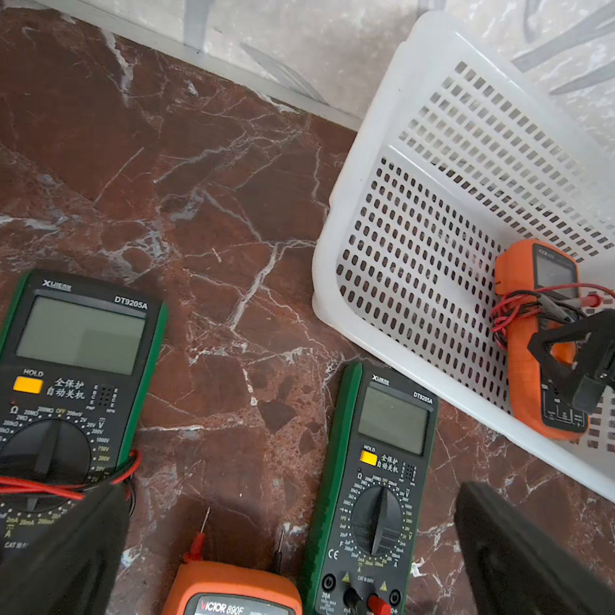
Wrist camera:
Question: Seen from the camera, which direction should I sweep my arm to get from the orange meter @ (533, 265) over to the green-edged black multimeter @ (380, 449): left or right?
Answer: left

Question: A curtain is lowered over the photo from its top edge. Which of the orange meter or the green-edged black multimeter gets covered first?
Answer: the orange meter

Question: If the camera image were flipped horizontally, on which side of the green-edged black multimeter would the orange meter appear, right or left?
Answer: left

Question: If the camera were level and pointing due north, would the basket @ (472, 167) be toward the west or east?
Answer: east

